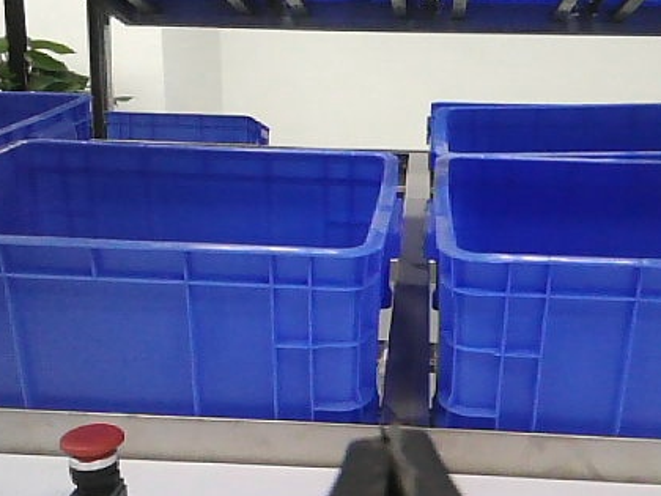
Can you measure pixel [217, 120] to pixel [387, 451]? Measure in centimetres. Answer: The 3D distance between pixel [217, 120] and pixel [387, 451] comes to 215.6 cm.
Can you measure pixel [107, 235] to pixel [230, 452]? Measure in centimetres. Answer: The 3D distance between pixel [107, 235] and pixel [230, 452] comes to 37.9 cm.
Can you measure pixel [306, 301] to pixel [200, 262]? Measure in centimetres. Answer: The 3D distance between pixel [306, 301] and pixel [200, 262] comes to 8.2 cm.
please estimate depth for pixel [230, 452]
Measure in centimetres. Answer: The distance between the lens and pixel [230, 452] is 61.5 cm.
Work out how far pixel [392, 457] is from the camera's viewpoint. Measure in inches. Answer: Pixel [392, 457] sits 4.0 in from the camera.
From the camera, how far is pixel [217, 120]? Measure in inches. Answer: The depth of pixel [217, 120] is 86.7 in.
